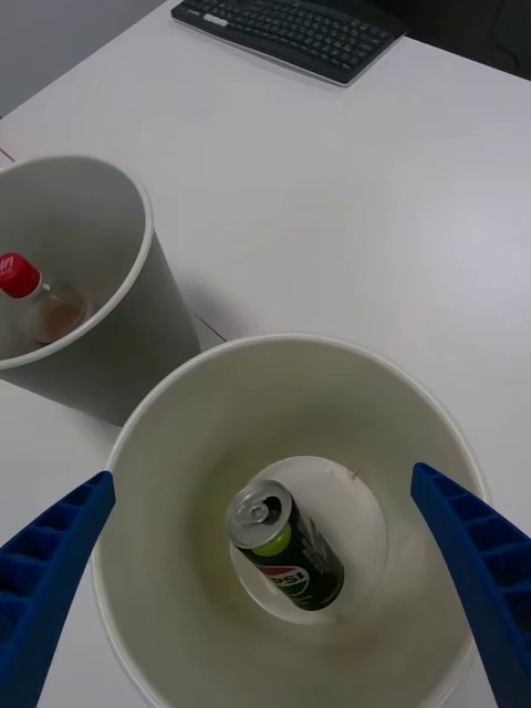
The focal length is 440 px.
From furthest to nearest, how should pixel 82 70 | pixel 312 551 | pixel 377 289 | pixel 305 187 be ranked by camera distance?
1. pixel 82 70
2. pixel 305 187
3. pixel 377 289
4. pixel 312 551

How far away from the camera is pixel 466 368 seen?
0.48 meters

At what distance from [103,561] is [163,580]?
0.07 metres

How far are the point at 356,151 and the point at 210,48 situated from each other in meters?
0.41

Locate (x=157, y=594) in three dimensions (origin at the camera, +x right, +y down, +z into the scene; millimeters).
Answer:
(-65, 149, 270)

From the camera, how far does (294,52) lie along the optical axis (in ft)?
2.45

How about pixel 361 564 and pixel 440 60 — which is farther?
pixel 440 60

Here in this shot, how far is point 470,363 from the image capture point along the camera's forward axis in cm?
48.1

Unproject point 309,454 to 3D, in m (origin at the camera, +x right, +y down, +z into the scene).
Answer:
(0.050, 0.100, 0.451)

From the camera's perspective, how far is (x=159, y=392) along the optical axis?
0.27 metres

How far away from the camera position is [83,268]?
0.46 metres

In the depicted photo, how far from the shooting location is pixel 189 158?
688 mm

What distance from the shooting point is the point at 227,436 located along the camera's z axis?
36.2cm

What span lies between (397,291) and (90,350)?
0.37 metres

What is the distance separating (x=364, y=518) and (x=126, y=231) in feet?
1.18

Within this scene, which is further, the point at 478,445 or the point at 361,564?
the point at 478,445

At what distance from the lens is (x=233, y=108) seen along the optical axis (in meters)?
0.73

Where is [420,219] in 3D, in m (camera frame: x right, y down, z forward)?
(0.213, -0.184, 0.577)

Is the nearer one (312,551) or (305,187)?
(312,551)

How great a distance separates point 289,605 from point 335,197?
50.9 cm

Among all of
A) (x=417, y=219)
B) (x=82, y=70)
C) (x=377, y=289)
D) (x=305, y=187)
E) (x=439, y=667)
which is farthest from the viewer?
(x=82, y=70)

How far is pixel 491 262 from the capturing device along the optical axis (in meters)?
0.53

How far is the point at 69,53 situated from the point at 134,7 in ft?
0.63
